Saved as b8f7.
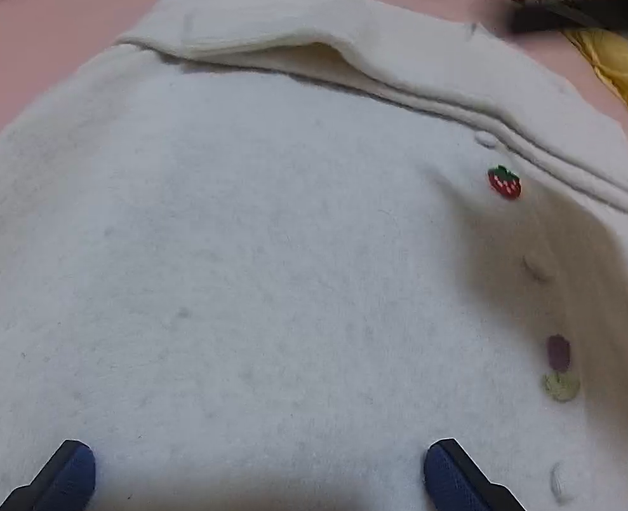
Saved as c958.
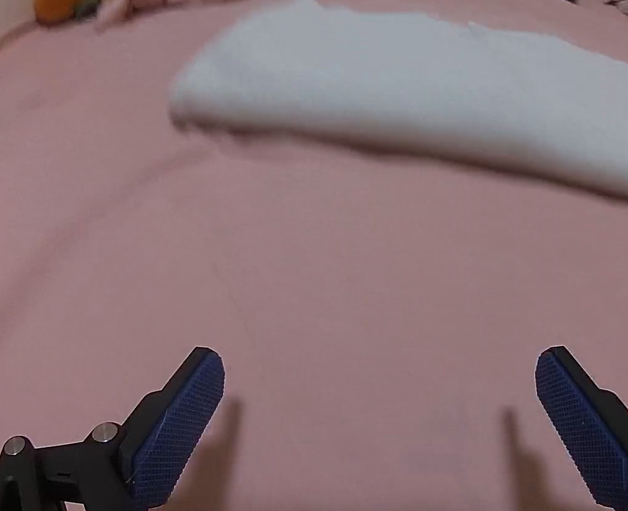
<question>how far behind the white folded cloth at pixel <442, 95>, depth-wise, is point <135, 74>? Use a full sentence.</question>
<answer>The front-to-back separation from the white folded cloth at pixel <442, 95> back to point <135, 74> is 13.4 cm.</answer>
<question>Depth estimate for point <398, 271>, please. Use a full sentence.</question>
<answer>Relative to the camera, point <398, 271> sits at a depth of 17.3 cm.</answer>
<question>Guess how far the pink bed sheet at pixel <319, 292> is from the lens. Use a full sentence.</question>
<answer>The range from the camera to the pink bed sheet at pixel <319, 292> is 16.9 cm.</answer>
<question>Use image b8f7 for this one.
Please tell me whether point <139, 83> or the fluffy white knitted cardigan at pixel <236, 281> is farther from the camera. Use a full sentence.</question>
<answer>Comparing how far point <139, 83> and the fluffy white knitted cardigan at pixel <236, 281> are from the camera, the farther is point <139, 83>.</answer>
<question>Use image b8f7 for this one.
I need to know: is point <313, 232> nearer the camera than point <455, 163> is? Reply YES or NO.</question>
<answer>YES</answer>
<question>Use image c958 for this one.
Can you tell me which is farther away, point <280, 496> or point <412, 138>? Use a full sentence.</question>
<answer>Between point <280, 496> and point <412, 138>, the one lying at greater depth is point <412, 138>.</answer>
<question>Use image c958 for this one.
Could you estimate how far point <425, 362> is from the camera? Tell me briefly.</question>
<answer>The camera sees point <425, 362> at a depth of 14.4 cm.</answer>
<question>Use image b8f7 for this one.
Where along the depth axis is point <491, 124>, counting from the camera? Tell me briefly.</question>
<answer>Point <491, 124> has a depth from the camera of 23.0 cm.</answer>
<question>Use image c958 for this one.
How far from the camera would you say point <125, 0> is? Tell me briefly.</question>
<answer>The camera sees point <125, 0> at a depth of 50.4 cm.</answer>
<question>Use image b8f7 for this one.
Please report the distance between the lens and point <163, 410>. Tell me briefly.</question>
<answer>Point <163, 410> has a depth from the camera of 9.6 cm.</answer>
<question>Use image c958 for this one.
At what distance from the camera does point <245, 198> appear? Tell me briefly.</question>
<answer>Point <245, 198> sits 21.2 cm from the camera.</answer>
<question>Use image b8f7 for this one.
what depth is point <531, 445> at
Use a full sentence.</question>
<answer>Relative to the camera, point <531, 445> sits at a depth of 10.7 cm.</answer>
